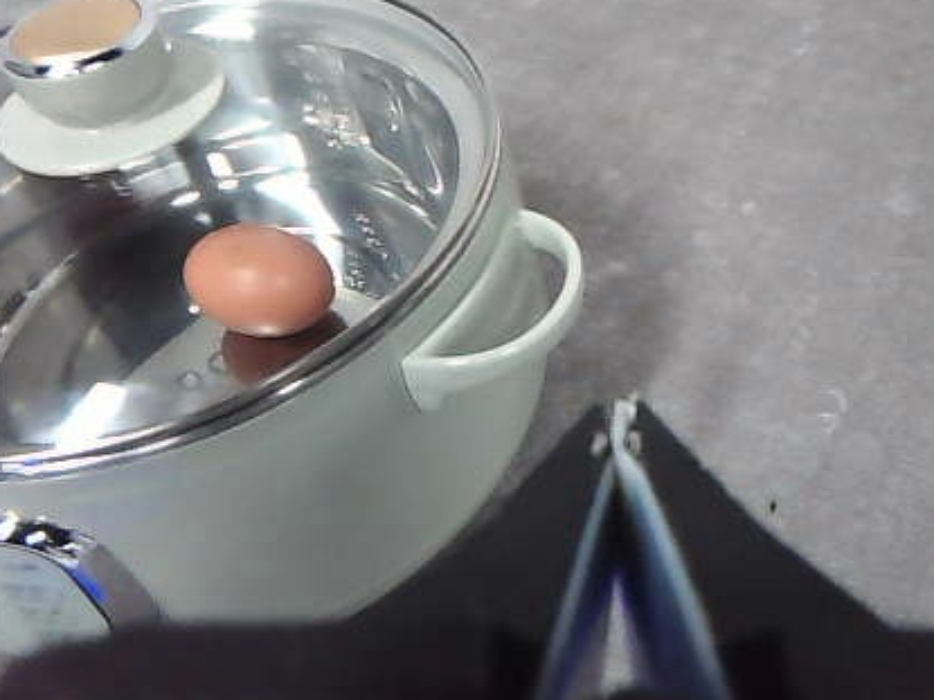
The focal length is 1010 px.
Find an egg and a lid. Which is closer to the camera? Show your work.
Egg: at (257, 280), depth: about 35.8 cm
Lid: at (64, 158), depth: about 30.8 cm
Compare the depths: 30.8 < 35.8
Answer: lid
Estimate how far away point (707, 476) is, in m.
0.11
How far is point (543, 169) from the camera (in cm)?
53.8
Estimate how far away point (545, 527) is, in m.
0.09
